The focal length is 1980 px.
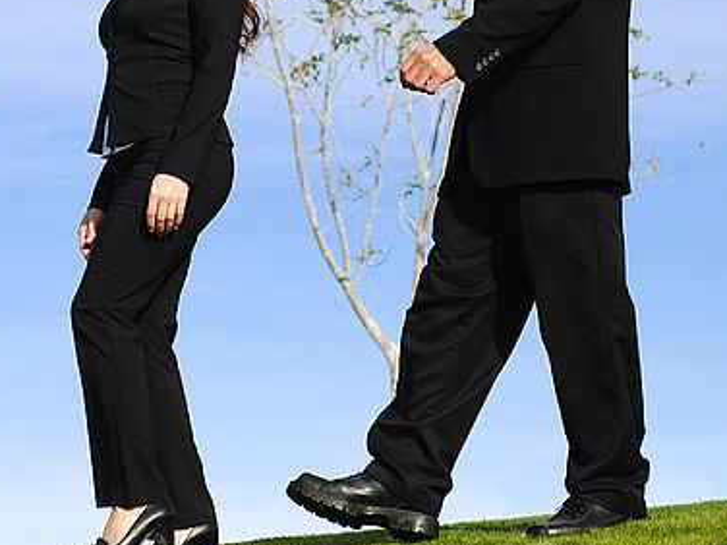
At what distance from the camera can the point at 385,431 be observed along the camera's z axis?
7.05 meters

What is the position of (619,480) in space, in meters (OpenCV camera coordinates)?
(0.91, 0.74, 7.13)

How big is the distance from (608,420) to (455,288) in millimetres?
702

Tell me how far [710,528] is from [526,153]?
1542 millimetres

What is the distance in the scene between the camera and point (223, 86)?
23.7 ft

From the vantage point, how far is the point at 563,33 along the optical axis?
6.80 m

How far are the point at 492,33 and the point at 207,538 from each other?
2492mm

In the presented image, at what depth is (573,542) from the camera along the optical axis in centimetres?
688

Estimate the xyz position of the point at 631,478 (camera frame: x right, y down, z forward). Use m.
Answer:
(0.95, 0.73, 7.15)

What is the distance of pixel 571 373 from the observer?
6.87m

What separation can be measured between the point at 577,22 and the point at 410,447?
1599 mm

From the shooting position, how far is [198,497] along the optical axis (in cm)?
781

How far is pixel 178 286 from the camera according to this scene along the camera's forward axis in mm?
7555

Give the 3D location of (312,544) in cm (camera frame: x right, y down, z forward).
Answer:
(-22, 118, 864)

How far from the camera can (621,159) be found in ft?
22.4

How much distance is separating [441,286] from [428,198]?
35.6 ft

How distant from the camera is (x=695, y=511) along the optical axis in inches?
344

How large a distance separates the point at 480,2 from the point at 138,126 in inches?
54.0
